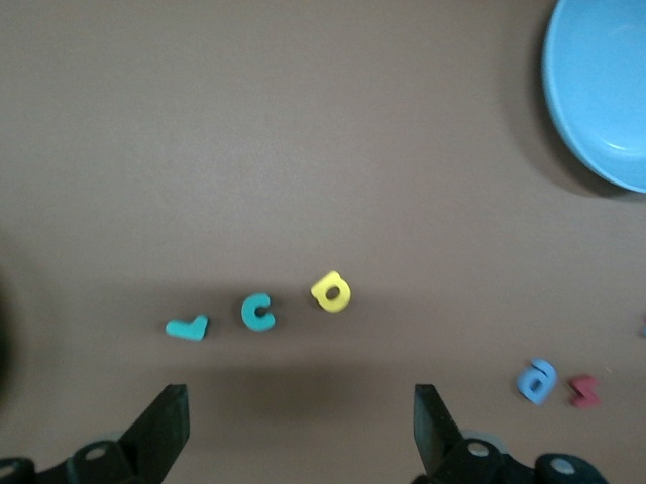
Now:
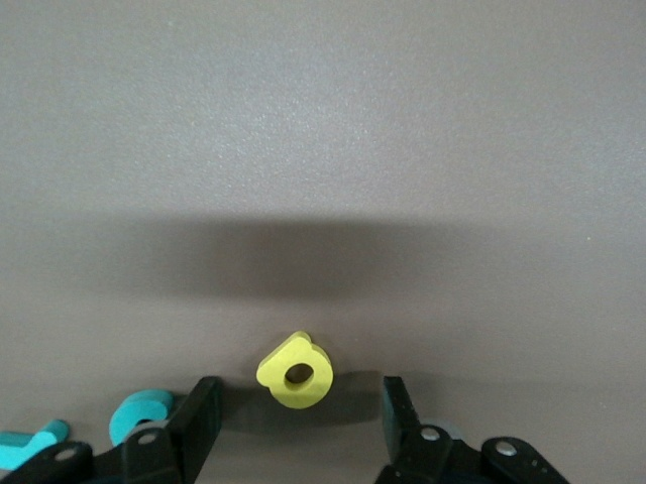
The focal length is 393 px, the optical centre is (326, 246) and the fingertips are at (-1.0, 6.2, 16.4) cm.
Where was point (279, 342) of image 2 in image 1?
[323, 275]
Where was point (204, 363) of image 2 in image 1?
[280, 285]
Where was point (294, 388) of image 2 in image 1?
[330, 300]
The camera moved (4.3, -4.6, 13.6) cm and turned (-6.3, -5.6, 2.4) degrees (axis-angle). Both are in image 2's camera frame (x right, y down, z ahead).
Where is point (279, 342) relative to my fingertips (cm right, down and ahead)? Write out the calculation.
In image 1: (323, 275)
Lens distortion: small
With the camera's turn undone = (323, 275) rotated by (6.3, 5.6, -2.4) degrees = (362, 231)
Shift in y = 231 - 342 = -111 px
Pixels from centre = 231 - 246 = -15 px
Depth = (focal length * move down - pixels from centre * move ahead) / shift = (393 * (-4.6) - (-15) * 13.6) / (-111) = (-1807.8 - (-204)) / (-111) = -1603.8 / (-111) = 14.4 cm
Right of the camera = (x - centre x) * depth / focal length = (279 - 326) * 14.4 / 393 = -1.7 cm
Down from the camera = (y - centre y) * depth / focal length = (342 - 246) * 14.4 / 393 = 3.5 cm
From the fingertips = (right, down, depth) - fingertips = (-1.7, 3.5, 14.4) - (-1.0, 6.2, 16.4) = (-0.7, -2.7, -2.0) cm
Between the fingers? no
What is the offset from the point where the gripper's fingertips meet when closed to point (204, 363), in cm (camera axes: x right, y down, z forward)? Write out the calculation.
In image 1: (280, 285)
Lens distortion: small
With the camera's turn undone = (280, 285) rotated by (6.3, 5.6, -2.4) degrees = (320, 243)
Shift in y = 243 - 363 = -120 px
Pixels from centre = 243 - 246 = -3 px
Depth = (focal length * move down - pixels from centre * move ahead) / shift = (393 * (-4.6) - (-3) * 13.6) / (-120) = (-1807.8 - (-40.8)) / (-120) = -1767 / (-120) = 14.7 cm
Right of the camera = (x - centre x) * depth / focal length = (204 - 326) * 14.7 / 393 = -4.6 cm
Down from the camera = (y - centre y) * depth / focal length = (363 - 246) * 14.7 / 393 = 4.4 cm
From the fingertips = (right, down, depth) - fingertips = (-4.6, 4.4, 14.7) - (-1.0, 6.2, 16.4) = (-3.6, -1.8, -1.7) cm
Between the fingers? no
